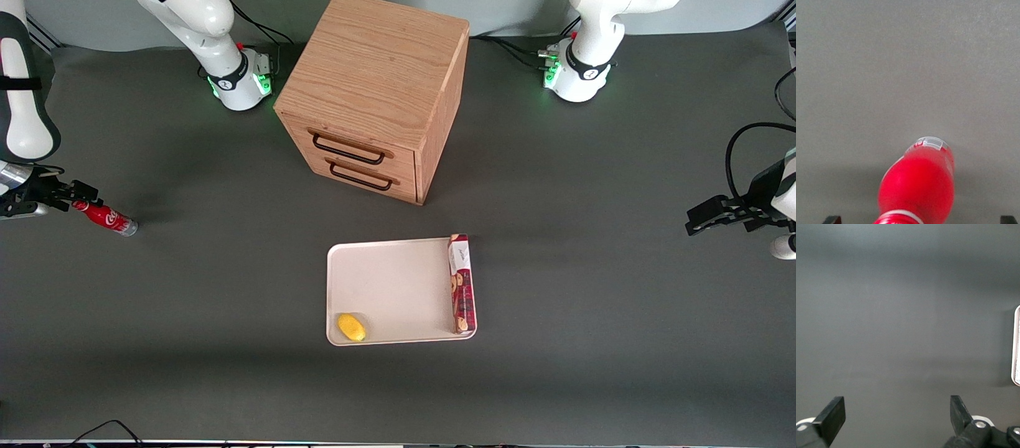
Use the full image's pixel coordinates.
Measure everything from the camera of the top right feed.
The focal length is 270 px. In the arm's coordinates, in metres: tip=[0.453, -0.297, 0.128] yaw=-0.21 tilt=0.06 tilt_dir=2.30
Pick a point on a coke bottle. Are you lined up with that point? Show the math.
Coke bottle: pixel (916, 197)
Spot straight below the gripper: (918, 220)
Offset right in the image ≈ 0.002 m
Offset up in the image ≈ 0.021 m
Image right, in the arm's axes = (cos(yaw), sin(yaw)) = (cos(-0.21), sin(-0.21)) = (0.978, -0.208)
Image up, in the arm's axes = (-sin(yaw), cos(yaw)) = (0.208, 0.978)
Move = offset right * image right + offset up * image up = 0.002 * (0.978, -0.208) + 0.021 * (0.208, 0.978) = (0.006, 0.020) m
New position = tip + move = (0.453, -0.297) + (0.006, 0.020) = (0.459, -0.277) m
Length of the move = sqrt(0.006^2 + 0.020^2) = 0.021 m
Lined up (within 0.02 m)? 0.021 >= 0.02, so no
